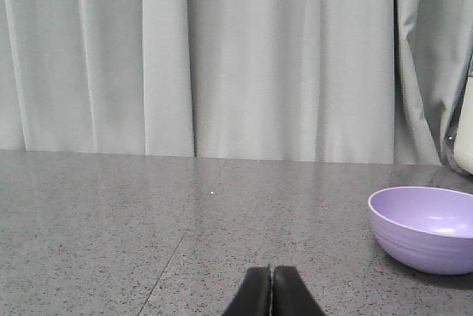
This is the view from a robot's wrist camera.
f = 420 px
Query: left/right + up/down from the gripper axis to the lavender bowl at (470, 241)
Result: 0.168 metres to the right / 0.095 metres down
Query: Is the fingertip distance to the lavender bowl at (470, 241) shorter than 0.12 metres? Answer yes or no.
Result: no
